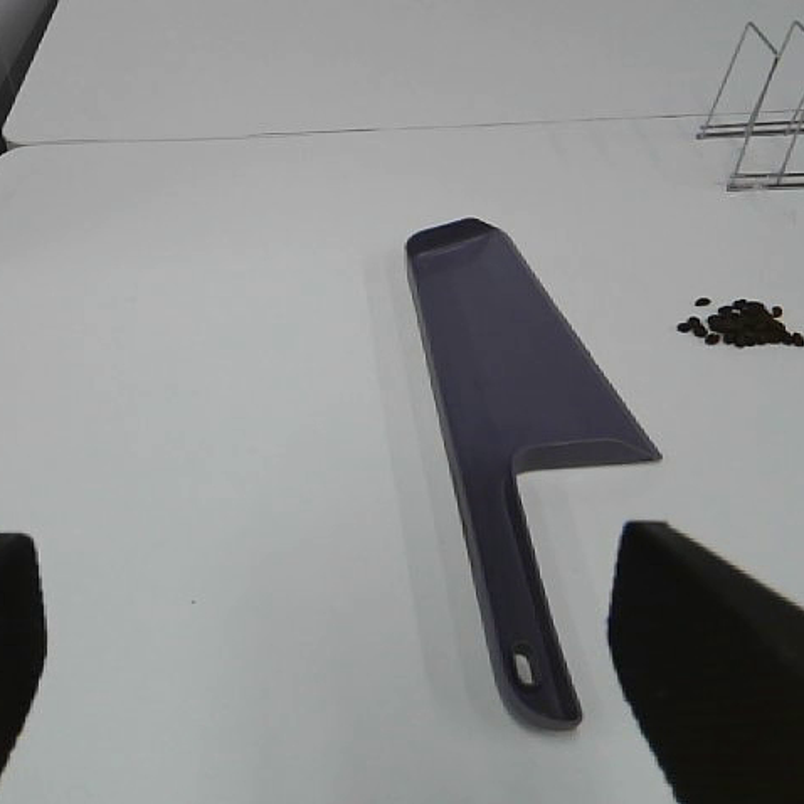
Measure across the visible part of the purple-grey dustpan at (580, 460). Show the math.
Physical span ≈ 11.8 cm
Endpoints: (455, 487), (654, 445)
Span in pixels = sqrt((654 - 455)^2 + (487 - 445)^2) = 203 px
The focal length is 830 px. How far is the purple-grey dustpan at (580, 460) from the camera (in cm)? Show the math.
Depth = focal length * physical span / span in pixels = 830 * 11.8 / 203 = 48.2 cm
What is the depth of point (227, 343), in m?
0.53
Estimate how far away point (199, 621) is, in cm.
40.5
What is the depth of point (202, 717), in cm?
37.5
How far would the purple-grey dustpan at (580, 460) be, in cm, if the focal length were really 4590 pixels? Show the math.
Depth = focal length * physical span / span in pixels = 4590 * 11.8 / 203 = 266.8 cm
